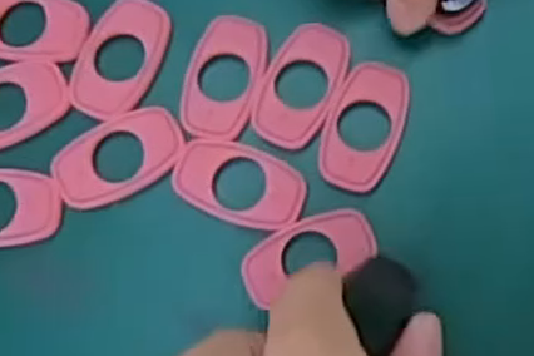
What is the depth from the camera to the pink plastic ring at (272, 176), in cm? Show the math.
Edges: (180, 158), (301, 214)
True span across the view ~ 3.2 cm
Span in the image = sqrt((301 - 180)**2 + (214 - 158)**2) = 133 px
Focal length ~ 890 px
Depth = focal length * true span / span in the image = 890 * 3.2 / 133 = 21.4 cm
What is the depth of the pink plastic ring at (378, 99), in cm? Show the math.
Edges: (389, 65), (339, 189)
True span across the view ~ 3.3 cm
Span in the image = sqrt((389 - 339)**2 + (189 - 65)**2) = 134 px
Depth = focal length * true span / span in the image = 890 * 3.3 / 134 = 21.9 cm
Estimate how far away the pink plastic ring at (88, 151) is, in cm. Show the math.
Edges: (59, 186), (182, 133)
True span across the view ~ 3.3 cm
Span in the image = sqrt((182 - 59)**2 + (186 - 133)**2) = 134 px
Depth = focal length * true span / span in the image = 890 * 3.3 / 134 = 21.9 cm
